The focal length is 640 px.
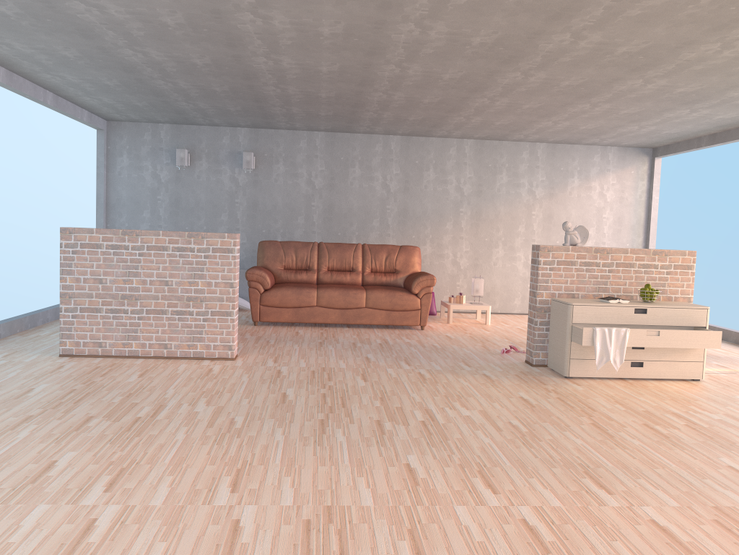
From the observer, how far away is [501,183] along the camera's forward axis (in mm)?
9126

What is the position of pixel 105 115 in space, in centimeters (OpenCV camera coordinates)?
(-337, -207, 818)

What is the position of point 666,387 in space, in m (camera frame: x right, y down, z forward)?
(2.30, 0.85, 4.95)

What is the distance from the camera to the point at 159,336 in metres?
5.29

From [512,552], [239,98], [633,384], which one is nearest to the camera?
[512,552]

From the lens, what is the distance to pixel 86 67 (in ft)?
18.6

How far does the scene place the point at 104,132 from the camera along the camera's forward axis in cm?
856

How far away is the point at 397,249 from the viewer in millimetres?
8118

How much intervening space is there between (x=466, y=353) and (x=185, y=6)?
3.79 meters

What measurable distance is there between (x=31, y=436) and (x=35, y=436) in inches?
1.1

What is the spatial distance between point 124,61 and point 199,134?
3327 mm

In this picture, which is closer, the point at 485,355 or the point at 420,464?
the point at 420,464

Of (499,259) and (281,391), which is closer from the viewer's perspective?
(281,391)

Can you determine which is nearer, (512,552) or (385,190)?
(512,552)

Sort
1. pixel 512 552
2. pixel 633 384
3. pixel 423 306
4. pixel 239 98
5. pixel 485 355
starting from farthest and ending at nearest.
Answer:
pixel 423 306 > pixel 239 98 > pixel 485 355 > pixel 633 384 > pixel 512 552

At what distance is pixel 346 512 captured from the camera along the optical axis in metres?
2.55

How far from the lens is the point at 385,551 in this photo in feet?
7.38

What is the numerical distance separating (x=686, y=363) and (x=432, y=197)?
181 inches

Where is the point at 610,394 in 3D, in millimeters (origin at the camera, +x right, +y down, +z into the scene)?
(1756, 853, 4654)

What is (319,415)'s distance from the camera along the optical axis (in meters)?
3.87

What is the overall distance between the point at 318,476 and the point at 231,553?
2.48 ft

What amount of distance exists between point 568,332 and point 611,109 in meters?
2.81

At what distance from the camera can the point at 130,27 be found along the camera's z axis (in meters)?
4.45
